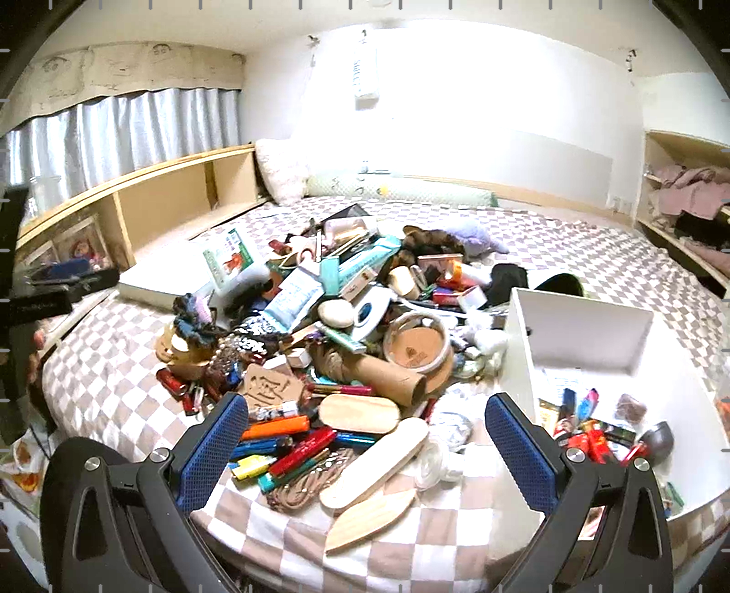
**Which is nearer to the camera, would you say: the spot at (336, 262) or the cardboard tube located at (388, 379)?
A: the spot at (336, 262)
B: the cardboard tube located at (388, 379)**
B

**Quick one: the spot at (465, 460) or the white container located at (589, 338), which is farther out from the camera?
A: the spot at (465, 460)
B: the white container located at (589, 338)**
B

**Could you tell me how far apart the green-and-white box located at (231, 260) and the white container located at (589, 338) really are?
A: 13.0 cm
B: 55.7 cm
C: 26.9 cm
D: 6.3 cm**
B

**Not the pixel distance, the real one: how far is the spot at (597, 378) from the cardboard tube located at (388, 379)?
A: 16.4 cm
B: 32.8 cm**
B

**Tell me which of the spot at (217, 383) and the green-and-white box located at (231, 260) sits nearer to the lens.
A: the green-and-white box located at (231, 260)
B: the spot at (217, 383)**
B

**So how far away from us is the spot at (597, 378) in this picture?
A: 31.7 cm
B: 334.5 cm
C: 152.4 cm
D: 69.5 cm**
A

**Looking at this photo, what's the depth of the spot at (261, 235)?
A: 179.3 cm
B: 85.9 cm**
B

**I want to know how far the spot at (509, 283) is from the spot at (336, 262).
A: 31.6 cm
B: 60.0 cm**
A

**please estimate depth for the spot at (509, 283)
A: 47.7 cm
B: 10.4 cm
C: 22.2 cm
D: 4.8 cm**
A

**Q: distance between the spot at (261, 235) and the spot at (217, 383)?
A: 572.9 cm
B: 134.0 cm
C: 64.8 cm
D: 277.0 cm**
C

